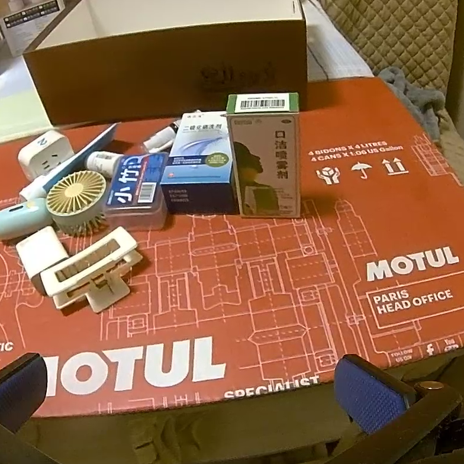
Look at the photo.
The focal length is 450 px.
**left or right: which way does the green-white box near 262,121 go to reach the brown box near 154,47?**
left

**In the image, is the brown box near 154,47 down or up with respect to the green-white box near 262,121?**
up

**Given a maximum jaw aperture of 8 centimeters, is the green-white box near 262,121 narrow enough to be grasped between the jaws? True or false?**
true

